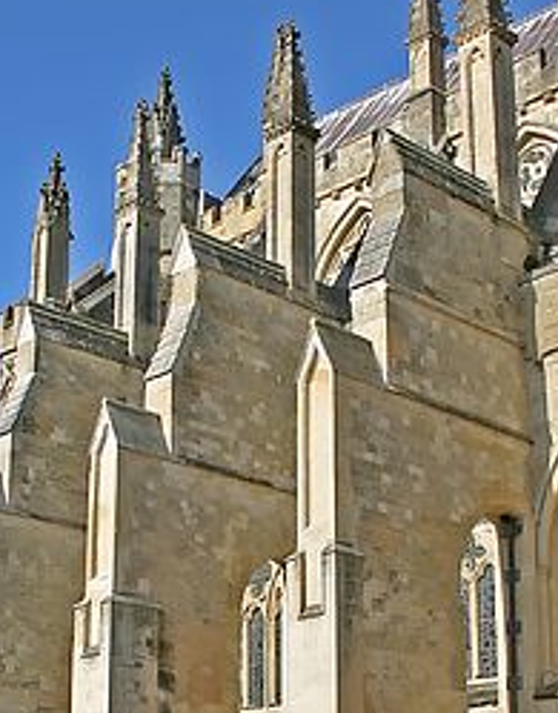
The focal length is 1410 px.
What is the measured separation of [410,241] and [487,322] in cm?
181

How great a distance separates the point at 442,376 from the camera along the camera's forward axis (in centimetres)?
1986

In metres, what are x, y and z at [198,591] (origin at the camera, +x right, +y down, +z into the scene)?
(-1.29, 3.75, 22.43)

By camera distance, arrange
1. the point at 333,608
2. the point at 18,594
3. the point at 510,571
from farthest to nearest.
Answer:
the point at 18,594, the point at 510,571, the point at 333,608

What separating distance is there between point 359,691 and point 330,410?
12.0 feet

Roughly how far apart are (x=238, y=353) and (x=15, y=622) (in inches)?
262

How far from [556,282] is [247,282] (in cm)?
552

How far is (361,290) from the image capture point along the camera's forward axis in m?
19.6

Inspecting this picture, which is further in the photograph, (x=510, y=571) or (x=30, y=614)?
(x=30, y=614)

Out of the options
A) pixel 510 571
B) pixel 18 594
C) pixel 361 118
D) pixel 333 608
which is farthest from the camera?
pixel 361 118

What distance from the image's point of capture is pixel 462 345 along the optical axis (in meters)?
20.3

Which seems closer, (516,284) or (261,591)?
(516,284)

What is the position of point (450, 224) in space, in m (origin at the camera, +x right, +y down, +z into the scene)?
(2.49, -1.89, 20.70)

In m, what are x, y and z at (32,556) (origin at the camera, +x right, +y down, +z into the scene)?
(-4.56, 3.71, 26.17)

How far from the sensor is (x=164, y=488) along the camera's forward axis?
22322 mm

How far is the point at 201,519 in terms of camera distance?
2273cm

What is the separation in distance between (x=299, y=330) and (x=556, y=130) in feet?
26.3

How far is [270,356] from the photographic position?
2423 centimetres

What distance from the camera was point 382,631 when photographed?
58.5 ft

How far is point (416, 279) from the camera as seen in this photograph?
65.4ft

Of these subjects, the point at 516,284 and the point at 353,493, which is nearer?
the point at 353,493

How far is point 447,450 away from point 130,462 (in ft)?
17.2

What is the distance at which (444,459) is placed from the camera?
19577 mm
